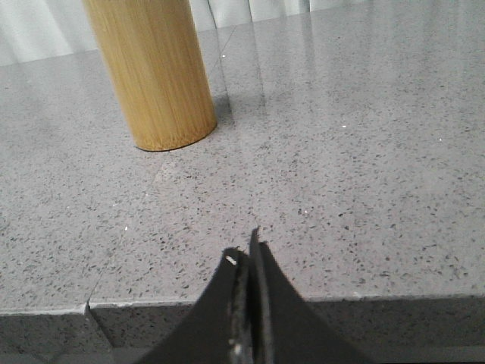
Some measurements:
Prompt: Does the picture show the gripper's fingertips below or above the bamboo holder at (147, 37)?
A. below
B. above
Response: A

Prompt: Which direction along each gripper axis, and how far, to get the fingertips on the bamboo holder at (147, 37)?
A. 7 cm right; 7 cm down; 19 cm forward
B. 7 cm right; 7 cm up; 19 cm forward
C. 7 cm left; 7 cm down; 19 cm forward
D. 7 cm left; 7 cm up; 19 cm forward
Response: D

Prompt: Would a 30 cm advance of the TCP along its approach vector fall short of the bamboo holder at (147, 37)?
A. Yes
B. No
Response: B

